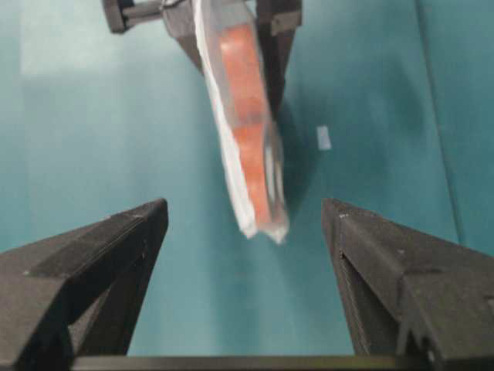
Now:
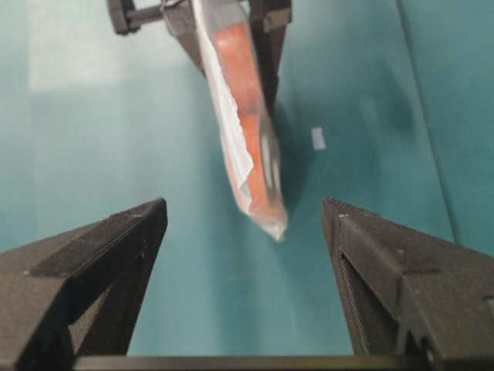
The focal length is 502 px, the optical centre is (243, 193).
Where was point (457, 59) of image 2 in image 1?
[471, 57]
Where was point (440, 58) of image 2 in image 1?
[453, 55]
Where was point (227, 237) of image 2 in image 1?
[228, 237]
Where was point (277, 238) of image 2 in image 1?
[278, 239]
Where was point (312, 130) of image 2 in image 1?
[318, 129]
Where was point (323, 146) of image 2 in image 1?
[329, 146]
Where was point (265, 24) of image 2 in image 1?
[273, 27]
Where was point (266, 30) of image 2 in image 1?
[274, 33]
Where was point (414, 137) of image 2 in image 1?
[422, 139]
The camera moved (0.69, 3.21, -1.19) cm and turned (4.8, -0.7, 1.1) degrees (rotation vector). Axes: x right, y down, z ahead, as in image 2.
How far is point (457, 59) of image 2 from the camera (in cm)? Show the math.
Same point in image 1: (471, 57)
Lens distortion: small
With the camera's turn undone = (471, 57) rotated by (-4.8, 0.7, -1.1) degrees = (472, 96)
Disparity in y = 96 - 59 = 37 px
Pixels from centre = 96 - 193 = -97 px
Depth = (focal length * move down - pixels from centre * move ahead) / disparity = (502 * 3.21 - (-97) * (-1.19)) / 37 = (1611.42 - 115.43) / 37 = 1495.99 / 37 = 40.4 cm
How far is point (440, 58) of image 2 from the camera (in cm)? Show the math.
Same point in image 1: (453, 55)
Lens distortion: small
With the camera's turn undone = (453, 55) rotated by (-4.8, 0.7, -1.1) degrees = (454, 95)
Disparity in y = 95 - 58 = 37 px
Pixels from centre = 95 - 193 = -98 px
Depth = (focal length * move down - pixels from centre * move ahead) / disparity = (502 * 3.21 - (-98) * (-1.19)) / 37 = (1611.42 - 116.62) / 37 = 1494.8 / 37 = 40.4 cm
